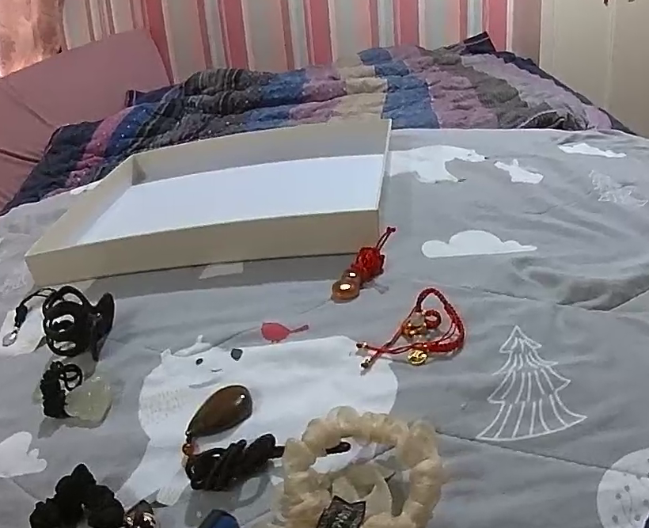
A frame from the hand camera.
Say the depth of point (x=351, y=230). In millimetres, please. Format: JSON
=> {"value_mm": 345}
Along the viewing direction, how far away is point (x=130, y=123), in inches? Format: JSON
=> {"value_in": 70.8}
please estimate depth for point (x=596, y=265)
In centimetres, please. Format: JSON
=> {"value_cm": 30.6}
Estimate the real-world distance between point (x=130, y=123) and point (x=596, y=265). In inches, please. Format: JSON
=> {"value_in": 73.8}
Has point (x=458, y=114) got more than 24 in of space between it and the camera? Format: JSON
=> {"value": true}
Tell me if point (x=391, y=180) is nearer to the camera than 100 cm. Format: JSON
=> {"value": true}
